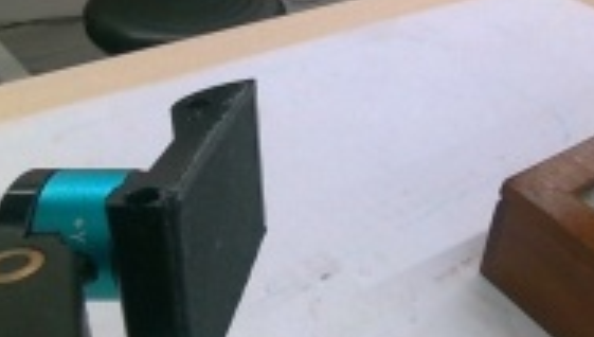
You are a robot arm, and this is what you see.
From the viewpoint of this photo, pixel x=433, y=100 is 0.484 m away.
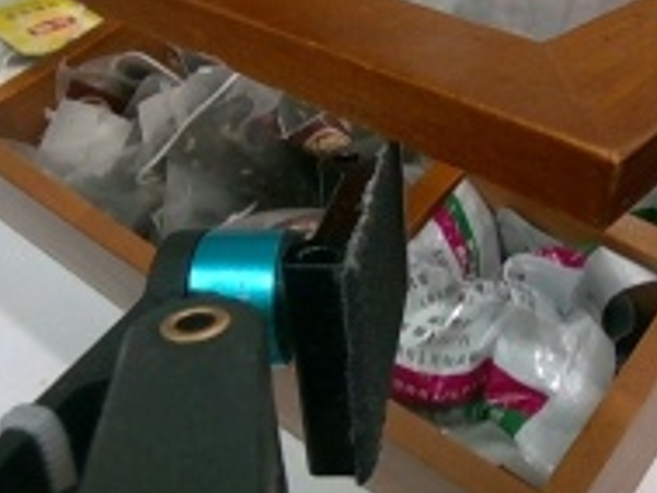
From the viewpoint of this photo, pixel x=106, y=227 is 0.187 m away.
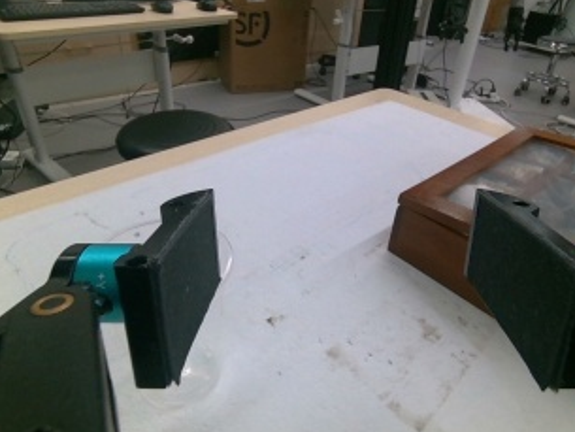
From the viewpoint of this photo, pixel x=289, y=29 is 2.530 m away.
